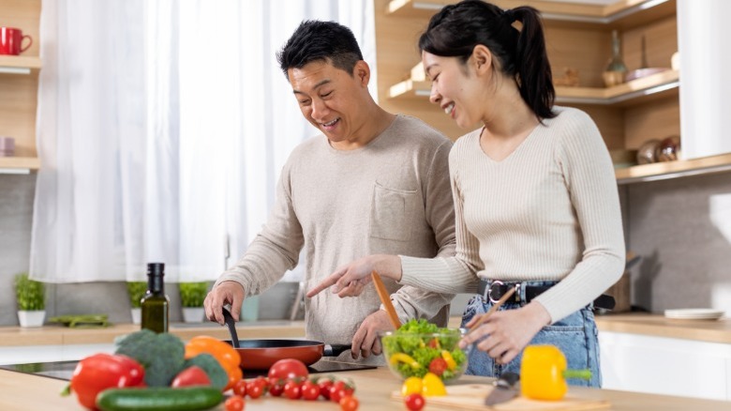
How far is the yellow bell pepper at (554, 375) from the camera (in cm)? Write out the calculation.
Opposite edges: (520, 373), (592, 373)
Actual size ≈ 11.0 cm
Apparent size = 592 - 520 = 72 px
Focal length ≈ 1010 px
Distance from the camera = focal length · actual size / apparent size = 1010 · 11.0 / 72 = 154.3 cm
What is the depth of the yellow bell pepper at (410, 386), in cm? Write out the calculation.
Opposite edges: (402, 387), (422, 387)
Actual size ≈ 3.3 cm
Apparent size = 422 - 402 = 20 px
Distance from the camera = focal length · actual size / apparent size = 1010 · 3.3 / 20 = 166.7 cm
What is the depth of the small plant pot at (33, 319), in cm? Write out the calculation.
Opposite edges: (18, 319), (45, 318)
Actual size ≈ 10.8 cm
Apparent size = √((45 - 18)² + (319 - 318)²) = 27 px
Distance from the camera = focal length · actual size / apparent size = 1010 · 10.8 / 27 = 404.0 cm
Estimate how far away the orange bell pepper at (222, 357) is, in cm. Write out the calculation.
Opposite edges: (192, 338), (241, 379)
Actual size ≈ 10.9 cm
Apparent size = √((241 - 192)² + (379 - 338)²) = 64 px
Distance from the camera = focal length · actual size / apparent size = 1010 · 10.9 / 64 = 172.0 cm
